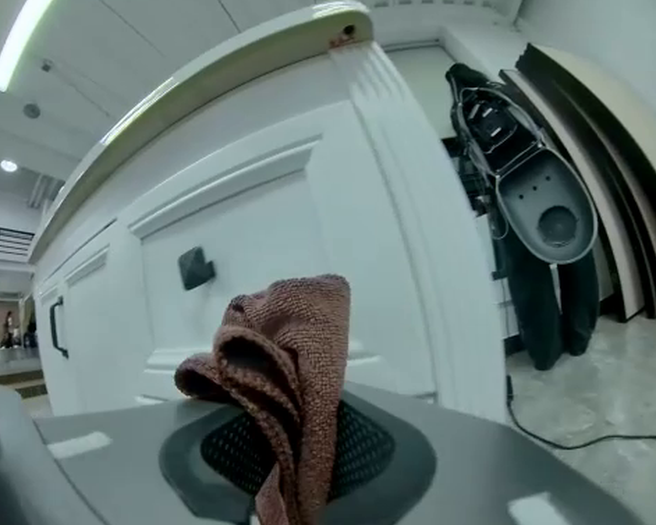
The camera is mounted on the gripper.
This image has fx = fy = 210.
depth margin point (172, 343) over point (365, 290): 27 mm
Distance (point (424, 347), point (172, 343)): 213 mm
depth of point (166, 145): 196 mm
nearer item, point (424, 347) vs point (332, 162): point (424, 347)
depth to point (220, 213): 163 mm
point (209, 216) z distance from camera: 165 mm
